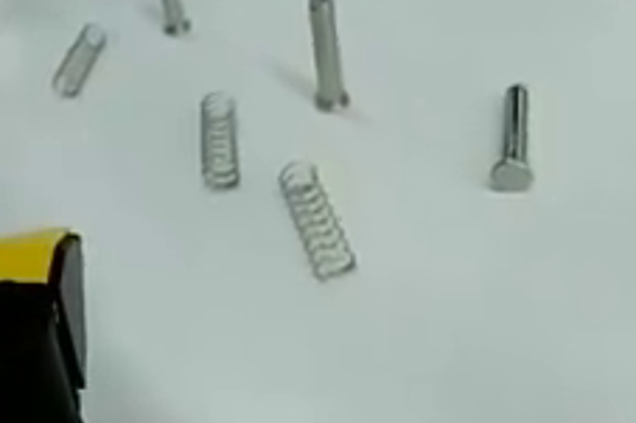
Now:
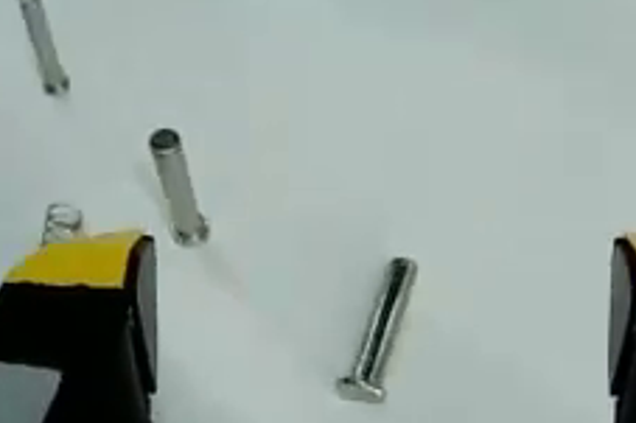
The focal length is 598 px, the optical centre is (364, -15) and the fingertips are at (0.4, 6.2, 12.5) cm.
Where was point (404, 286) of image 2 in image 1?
[522, 102]
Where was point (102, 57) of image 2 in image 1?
[212, 6]
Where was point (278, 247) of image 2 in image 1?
[410, 100]
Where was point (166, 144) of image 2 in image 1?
[319, 6]
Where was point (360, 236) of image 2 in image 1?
[474, 84]
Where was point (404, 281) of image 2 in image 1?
[522, 99]
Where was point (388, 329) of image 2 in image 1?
[518, 130]
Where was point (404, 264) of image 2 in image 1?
[519, 89]
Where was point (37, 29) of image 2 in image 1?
out of view
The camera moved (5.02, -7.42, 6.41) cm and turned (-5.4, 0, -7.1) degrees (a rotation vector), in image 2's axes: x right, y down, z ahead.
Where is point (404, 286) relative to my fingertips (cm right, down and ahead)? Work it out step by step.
In image 1: (522, 102)
Lens distortion: too large to triangulate
Depth ≈ 20.1 cm
Right of the camera ≈ 1.5 cm
Down from the camera ≈ 11.2 cm
From the fingertips = (right, down, depth) − fingertips = (1.5, 11.2, 20.1) − (0.4, 6.2, 12.5) = (1.1, 5.0, 7.6) cm
Would closing now pinch that exact spot? no
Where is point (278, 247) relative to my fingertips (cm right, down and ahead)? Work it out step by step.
In image 1: (410, 100)
Lens distortion: too large to triangulate
Depth ≈ 22.0 cm
Right of the camera ≈ -3.4 cm
Down from the camera ≈ 10.5 cm
From the fingertips = (right, down, depth) − fingertips = (-3.4, 10.5, 22.0) − (0.4, 6.2, 12.5) = (-3.8, 4.3, 9.5) cm
Would closing now pinch that exact spot? no
